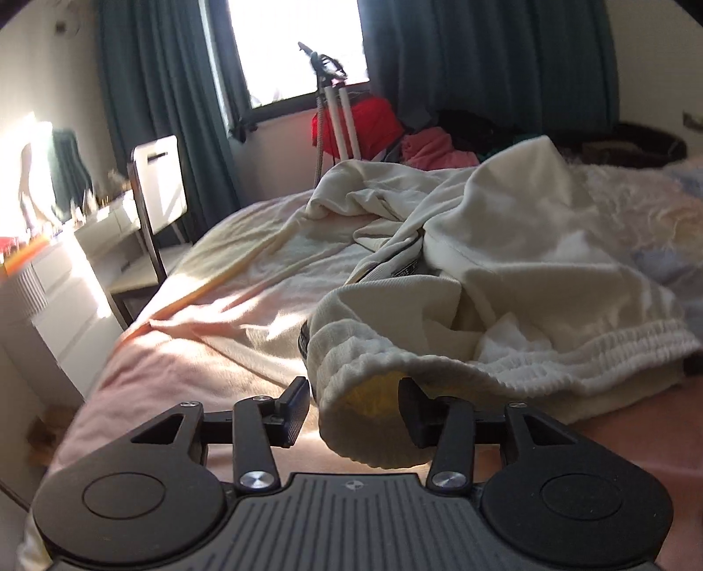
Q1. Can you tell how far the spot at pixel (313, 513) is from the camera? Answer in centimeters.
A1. 5.2

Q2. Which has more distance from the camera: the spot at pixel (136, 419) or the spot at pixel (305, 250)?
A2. spot at pixel (305, 250)

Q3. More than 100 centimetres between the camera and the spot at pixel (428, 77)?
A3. Yes

